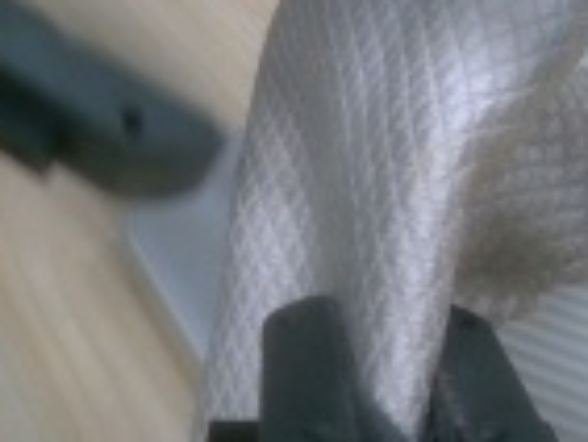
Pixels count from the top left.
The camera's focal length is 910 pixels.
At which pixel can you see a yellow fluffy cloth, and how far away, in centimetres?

not in the image

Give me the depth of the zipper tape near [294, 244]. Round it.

not visible

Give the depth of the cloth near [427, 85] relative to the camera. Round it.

about 9 cm

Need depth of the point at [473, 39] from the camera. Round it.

about 9 cm

